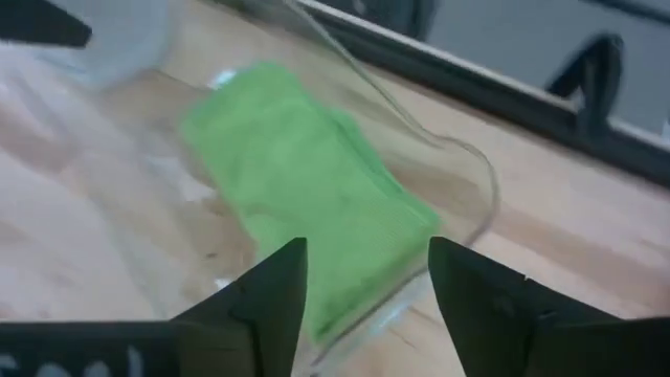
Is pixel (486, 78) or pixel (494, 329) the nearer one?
pixel (494, 329)
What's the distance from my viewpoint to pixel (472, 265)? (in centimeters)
8.2 cm
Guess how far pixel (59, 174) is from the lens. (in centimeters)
27.7 cm
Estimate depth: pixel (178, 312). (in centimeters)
23.9 cm
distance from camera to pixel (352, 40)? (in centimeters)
31.0 cm
